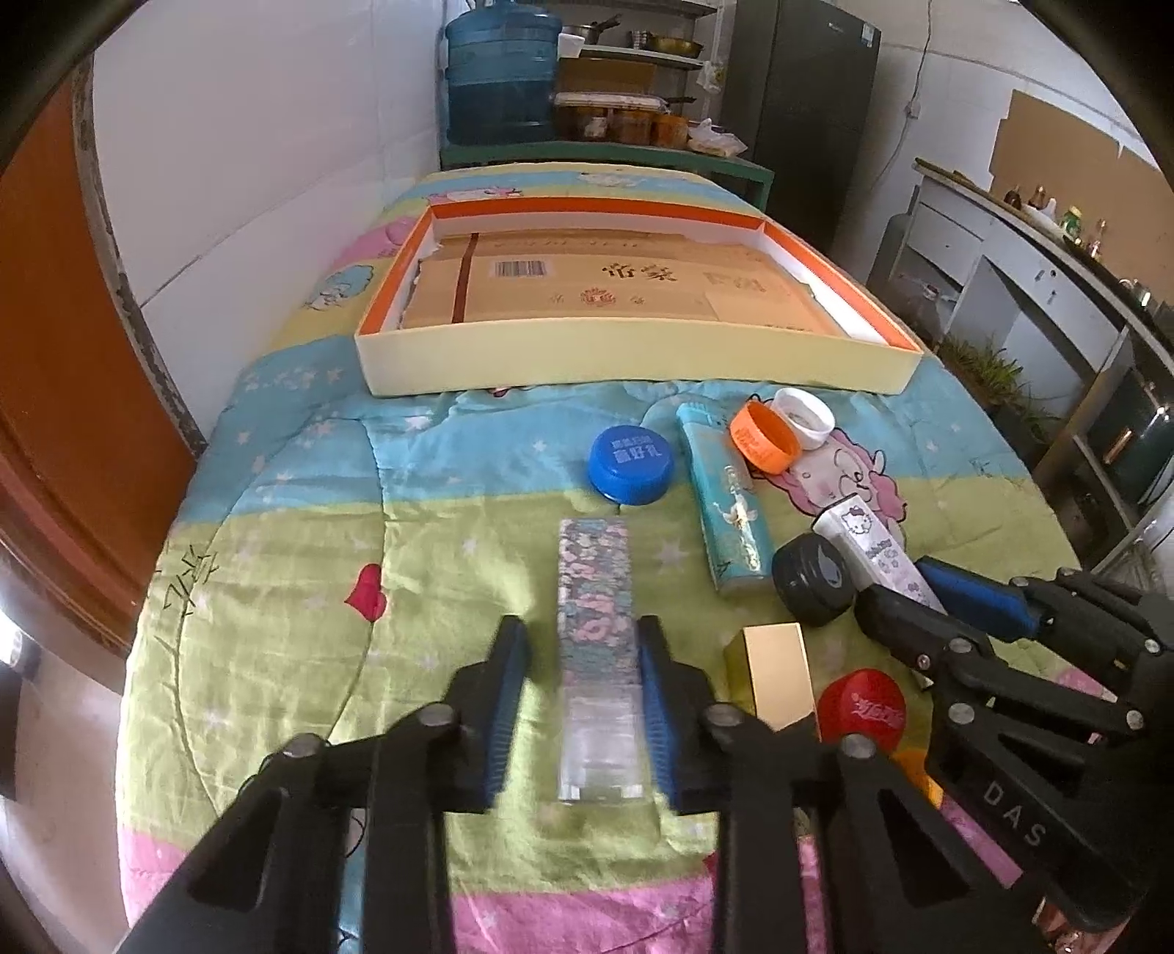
Operator: To swap the places of the black round lid @ (x=815, y=579) and the blue cap @ (x=630, y=464), which way in the image must the blue cap @ (x=630, y=464) move, left or right?
Robot: right
Operator: Suppose the camera were aimed squarely at the blue cap @ (x=630, y=464). Which way, left or right, should it pan to center the black round lid @ (x=815, y=579)?
Robot: right
Operator: If this were one lens of a stereo pair, which would show the smaller disparity between left and right images: the orange cap @ (x=763, y=438) or the red cap @ (x=863, y=708)?
Robot: the orange cap
Operator: If I add a logo on one half, which half makes it overlap the red cap @ (x=863, y=708), left or right?
Robot: right
